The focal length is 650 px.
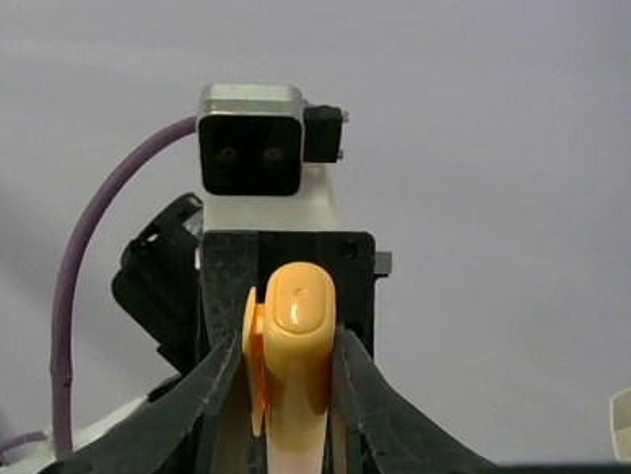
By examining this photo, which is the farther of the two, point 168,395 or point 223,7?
point 223,7

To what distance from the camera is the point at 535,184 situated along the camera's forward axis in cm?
66.6

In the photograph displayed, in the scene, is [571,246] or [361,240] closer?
[361,240]

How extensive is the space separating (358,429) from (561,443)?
2.275 feet

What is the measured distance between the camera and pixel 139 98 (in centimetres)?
64.8

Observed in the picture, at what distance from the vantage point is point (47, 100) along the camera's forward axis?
64.6 centimetres

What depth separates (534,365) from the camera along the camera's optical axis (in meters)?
0.688

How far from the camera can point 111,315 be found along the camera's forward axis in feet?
2.207

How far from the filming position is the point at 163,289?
33.3 centimetres

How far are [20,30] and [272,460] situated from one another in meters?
0.620

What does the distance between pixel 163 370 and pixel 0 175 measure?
0.260 metres

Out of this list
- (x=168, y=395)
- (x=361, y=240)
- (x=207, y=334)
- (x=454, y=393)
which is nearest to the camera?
(x=168, y=395)

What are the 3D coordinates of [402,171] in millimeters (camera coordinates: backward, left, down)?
(-661, -89, -66)

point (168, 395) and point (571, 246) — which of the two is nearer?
point (168, 395)

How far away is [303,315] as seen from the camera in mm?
127

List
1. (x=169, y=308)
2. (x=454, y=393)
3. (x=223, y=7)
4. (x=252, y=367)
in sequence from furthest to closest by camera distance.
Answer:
(x=454, y=393) → (x=223, y=7) → (x=169, y=308) → (x=252, y=367)

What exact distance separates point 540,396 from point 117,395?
45.7cm

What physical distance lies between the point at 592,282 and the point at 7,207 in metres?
0.616

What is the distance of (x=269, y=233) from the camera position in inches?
9.82

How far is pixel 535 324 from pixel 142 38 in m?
0.501

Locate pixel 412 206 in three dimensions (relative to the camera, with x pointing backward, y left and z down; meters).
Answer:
(-0.666, -0.099, -0.031)

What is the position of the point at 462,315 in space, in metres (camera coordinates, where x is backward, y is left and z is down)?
(-0.680, -0.156, 0.083)

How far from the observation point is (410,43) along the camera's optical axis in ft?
2.124
